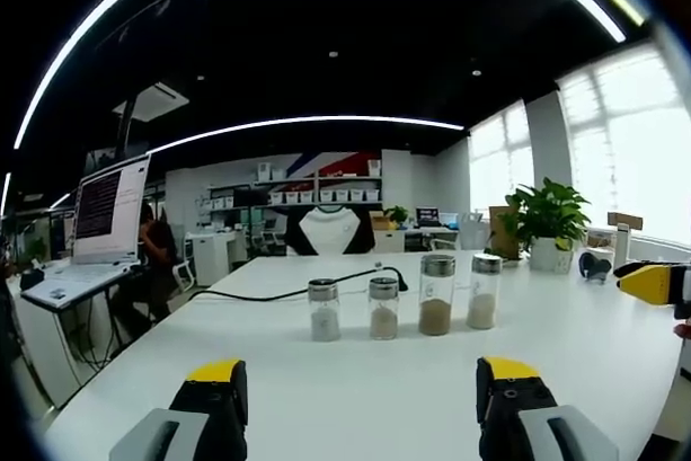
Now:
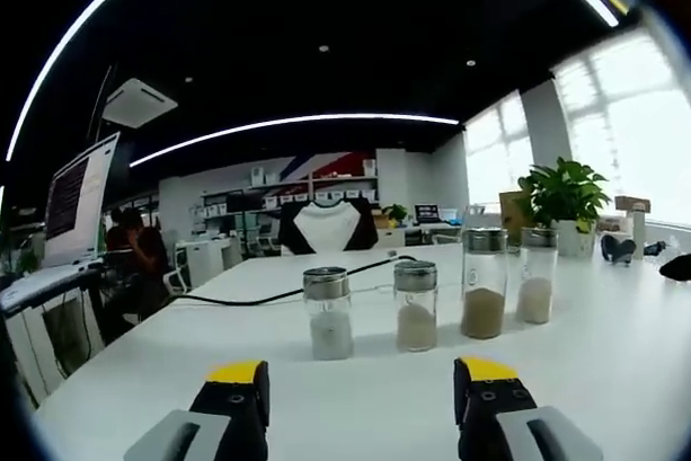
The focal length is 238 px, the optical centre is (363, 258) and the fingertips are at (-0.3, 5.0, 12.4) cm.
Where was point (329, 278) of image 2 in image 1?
[326, 288]
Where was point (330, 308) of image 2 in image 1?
[325, 306]
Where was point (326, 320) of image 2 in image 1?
[322, 314]
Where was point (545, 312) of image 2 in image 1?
[487, 321]
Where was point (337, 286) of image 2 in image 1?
[330, 293]
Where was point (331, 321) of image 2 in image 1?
[326, 315]
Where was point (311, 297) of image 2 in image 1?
[313, 299]
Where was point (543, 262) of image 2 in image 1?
[490, 282]
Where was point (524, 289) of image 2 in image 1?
[473, 301]
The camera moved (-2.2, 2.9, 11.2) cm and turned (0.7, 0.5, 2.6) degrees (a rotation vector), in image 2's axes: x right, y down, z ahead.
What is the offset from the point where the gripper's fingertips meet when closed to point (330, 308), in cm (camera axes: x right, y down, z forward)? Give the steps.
In image 1: (325, 306)
Lens distortion: small
Corrected for the turn = (325, 306) rotated by (-0.7, -0.5, -2.6) degrees = (325, 311)
Shift in x = 325 - 330 = -5 px, too small to triangulate
Depth by eye ≈ 21.3 cm
Right of the camera = (x - centre x) * depth / focal length = (330 - 363) * 21.3 / 238 = -3.0 cm
Down from the camera = (y - centre y) * depth / focal length = (308 - 258) * 21.3 / 238 = 4.5 cm
From the fingertips = (right, down, depth) - fingertips = (-3.0, 4.5, 21.3) - (-0.3, 5.0, 12.4) = (-2.7, -0.5, 8.9) cm
Is that point where the fingertips would close? no
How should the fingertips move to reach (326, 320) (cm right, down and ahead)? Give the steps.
In image 1: (322, 314)
Lens distortion: small
Corrected for the turn = (322, 314) rotated by (-0.7, -0.5, -2.6) degrees = (322, 319)
Shift in x = 322 - 326 = -4 px, too small to triangulate
Depth by eye ≈ 21.4 cm
Right of the camera ≈ -3.4 cm
Down from the camera ≈ 5.8 cm
From the fingertips = (right, down, depth) - fingertips = (-3.4, 5.8, 21.4) - (-0.3, 5.0, 12.4) = (-3.1, 0.8, 9.0) cm
Is that point where the fingertips would close? no
